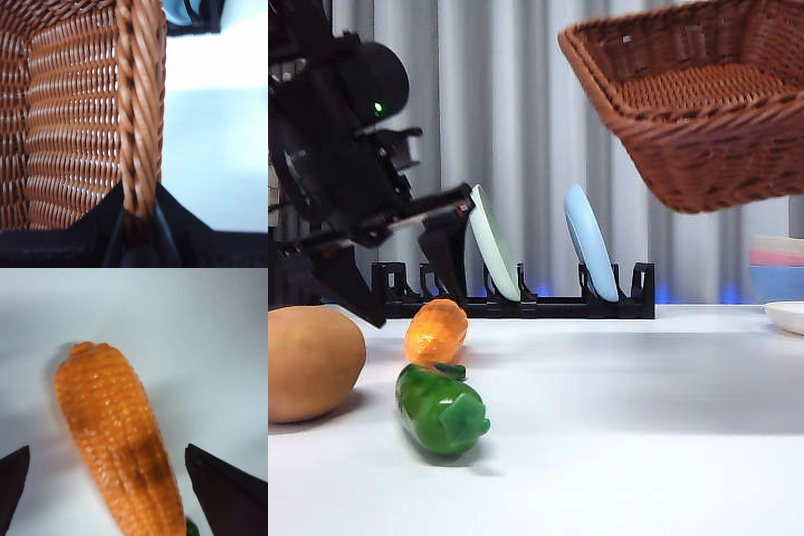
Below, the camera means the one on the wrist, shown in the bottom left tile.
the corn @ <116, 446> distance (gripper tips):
0.7 centimetres
